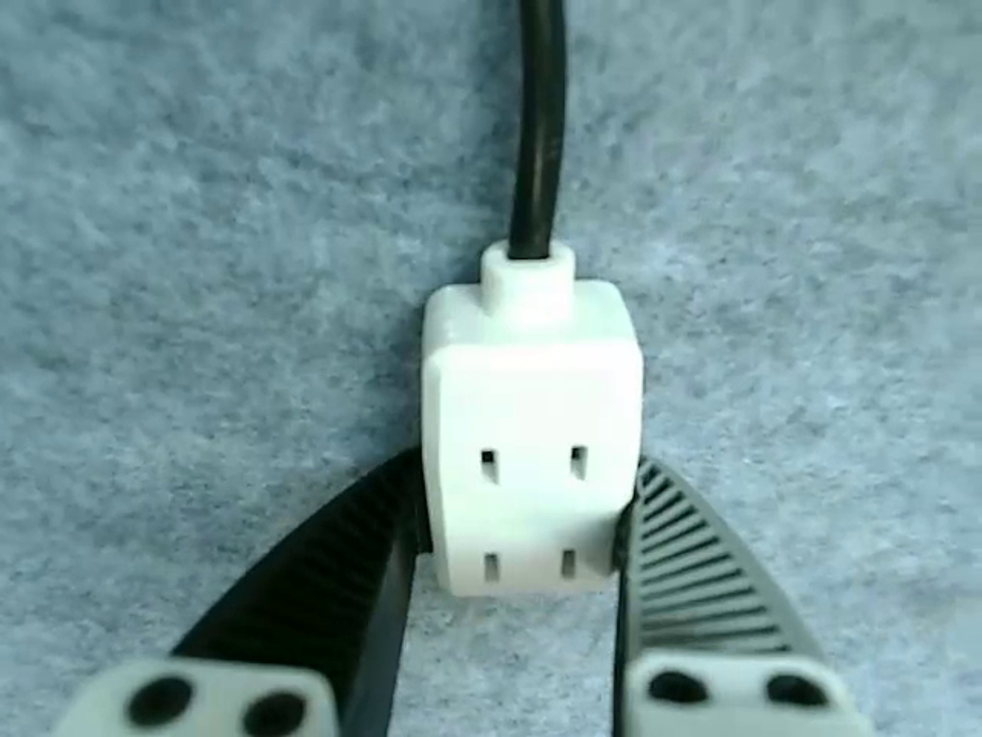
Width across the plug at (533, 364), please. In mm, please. about 32mm
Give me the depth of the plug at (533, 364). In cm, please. about 9.6cm
